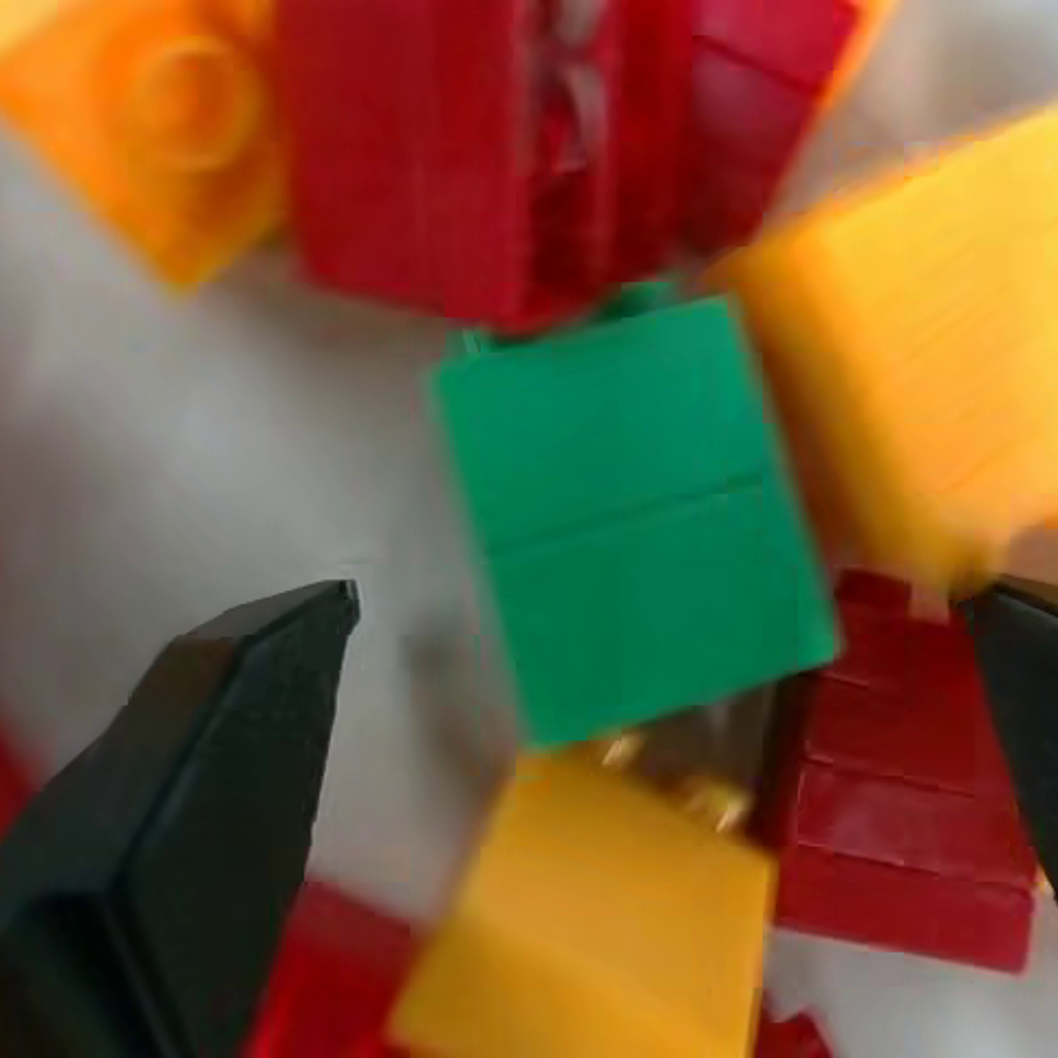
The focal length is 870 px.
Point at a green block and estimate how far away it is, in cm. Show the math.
Position in the image: (633, 519)
Opposite edges: (576, 325), (689, 705)
Size in the image = sqrt((689 - 576)**2 + (705 - 325)**2) = 396 px
Physical size ~ 4.1 cm
Distance from the camera = focal length * physical size / size in the image = 870 * 4.1 / 396 = 9.0 cm
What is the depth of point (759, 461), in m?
0.091
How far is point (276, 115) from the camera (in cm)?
8.9
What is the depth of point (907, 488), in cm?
9.1
